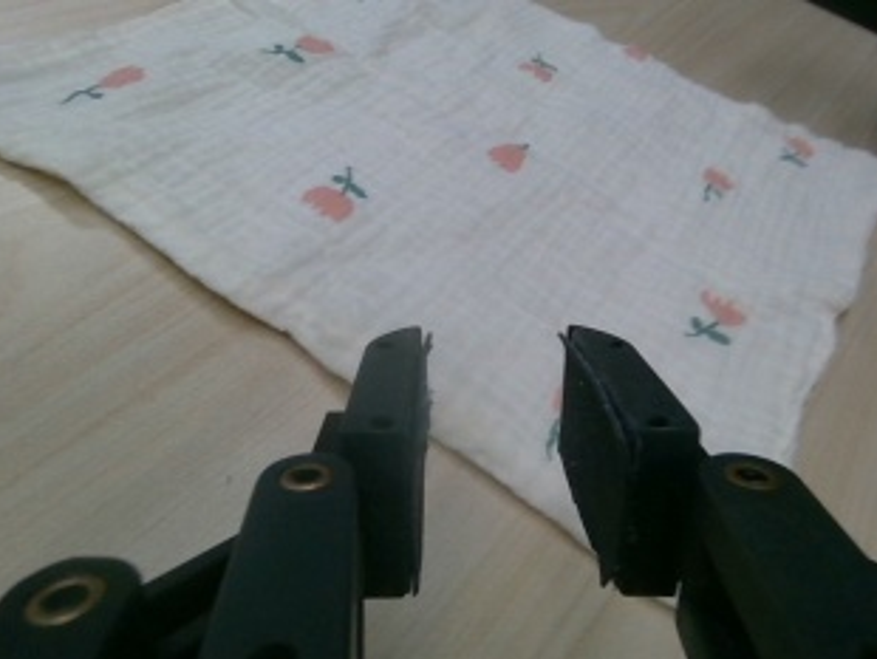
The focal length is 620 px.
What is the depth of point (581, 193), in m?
0.243
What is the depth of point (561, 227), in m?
0.226
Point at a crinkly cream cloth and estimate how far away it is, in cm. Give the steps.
Pixel: (434, 162)
Endpoints: (59, 40), (810, 384)
Size in the image = √((810 − 59)² + (384 − 40)²) = 826 px
Actual size ≈ 29.6 cm
Distance = focal length × actual size / size in the image = 620 × 29.6 / 826 = 22.2 cm
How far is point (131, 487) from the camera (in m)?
0.134
